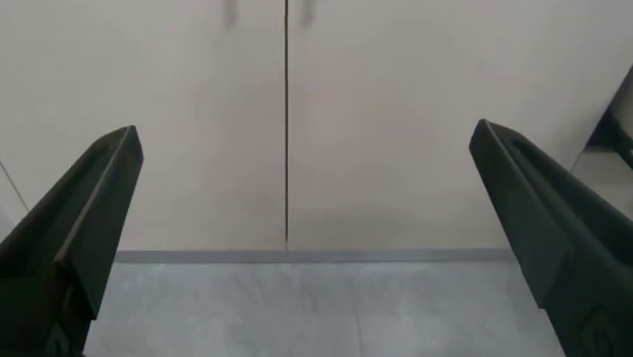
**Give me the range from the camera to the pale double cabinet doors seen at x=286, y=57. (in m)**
0.481

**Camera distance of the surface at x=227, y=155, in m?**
0.578

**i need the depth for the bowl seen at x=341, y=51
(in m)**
Not in view

